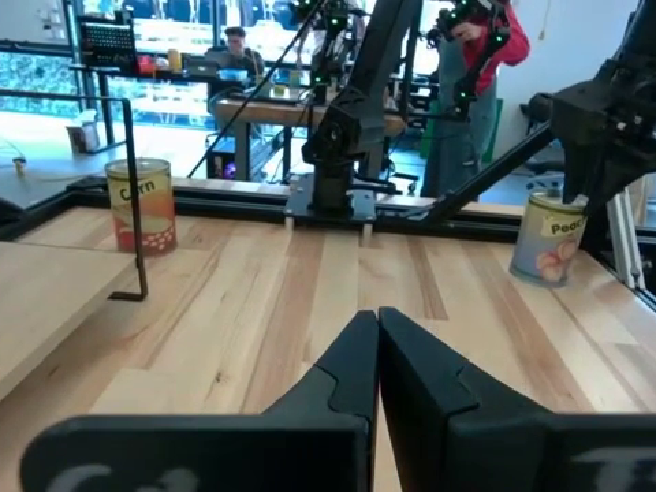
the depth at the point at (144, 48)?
It's 345.7 centimeters away.
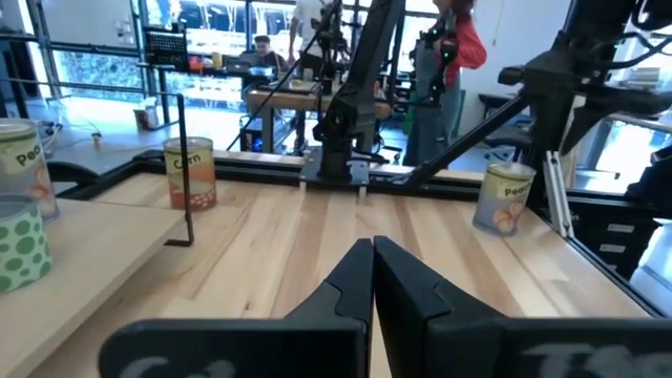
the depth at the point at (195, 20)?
It's 350.3 centimeters away.
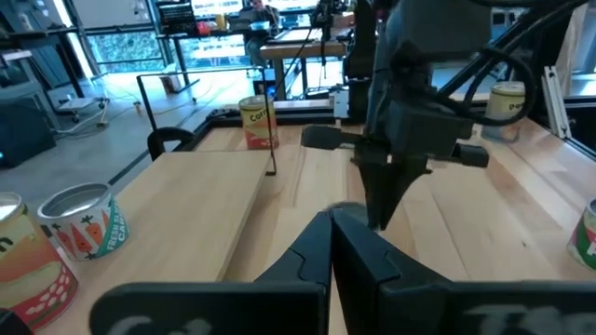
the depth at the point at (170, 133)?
It's 63.0 centimeters away.
